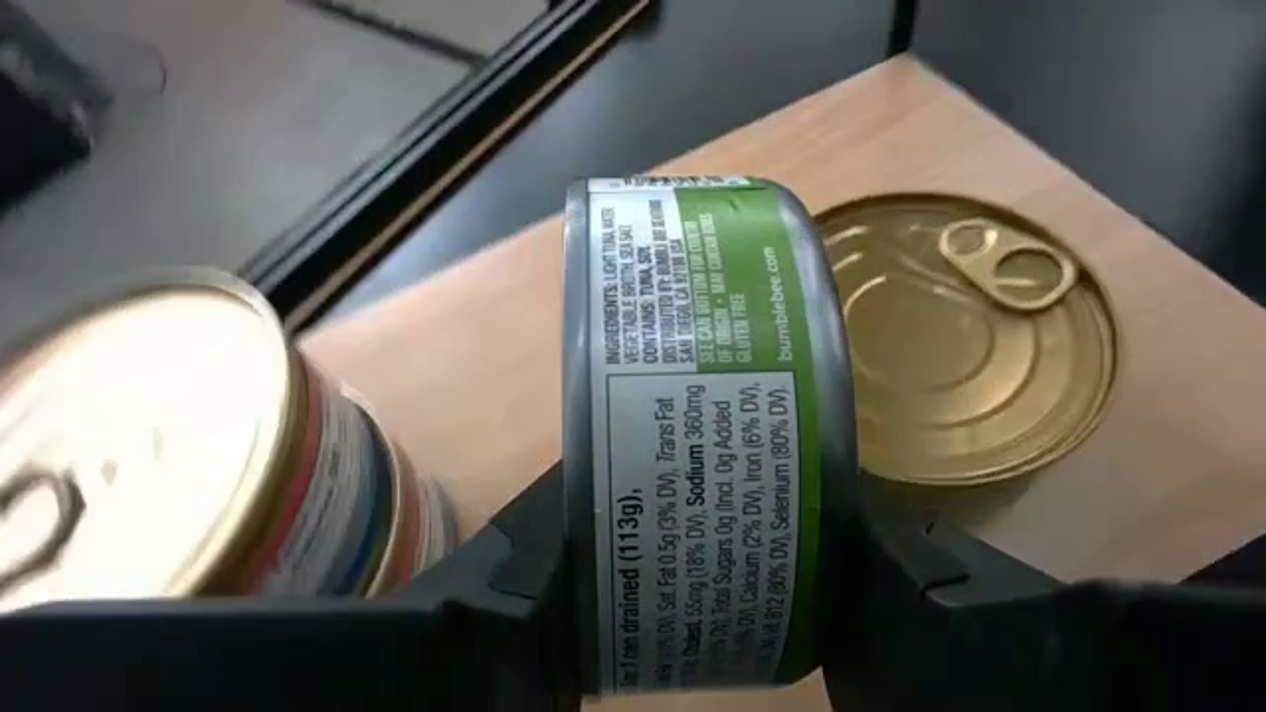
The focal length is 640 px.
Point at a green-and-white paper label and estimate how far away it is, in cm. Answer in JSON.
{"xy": [701, 362], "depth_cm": 7.5}
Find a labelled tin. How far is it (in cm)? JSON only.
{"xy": [218, 453], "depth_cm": 11.0}
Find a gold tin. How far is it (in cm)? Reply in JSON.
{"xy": [978, 309], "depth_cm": 15.5}
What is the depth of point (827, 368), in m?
0.077
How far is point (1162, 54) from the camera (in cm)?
29.1
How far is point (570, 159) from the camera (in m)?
0.330
